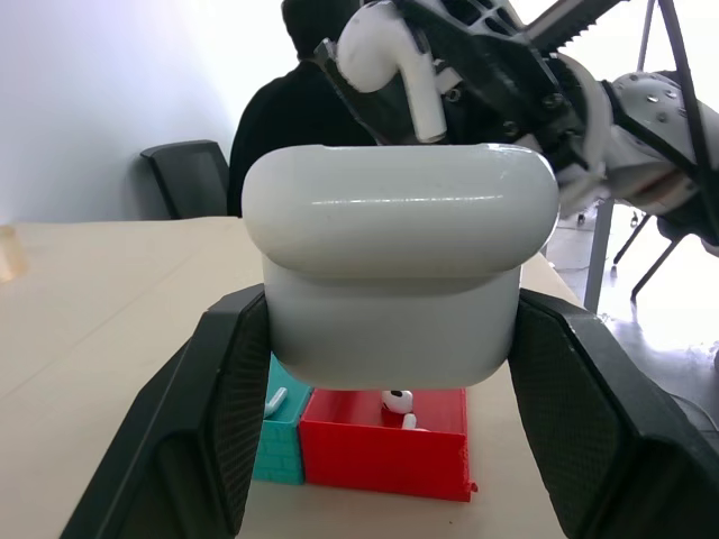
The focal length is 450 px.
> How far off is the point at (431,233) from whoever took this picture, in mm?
It's 73 millimetres away.
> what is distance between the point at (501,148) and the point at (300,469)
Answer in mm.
~180 millimetres
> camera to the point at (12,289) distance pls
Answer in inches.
Approximately 18.5 inches.
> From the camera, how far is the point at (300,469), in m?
Its depth is about 0.205 metres.
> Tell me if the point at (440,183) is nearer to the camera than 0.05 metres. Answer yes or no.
No.
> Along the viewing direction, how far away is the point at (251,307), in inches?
The camera is 3.3 inches from the point at (251,307).
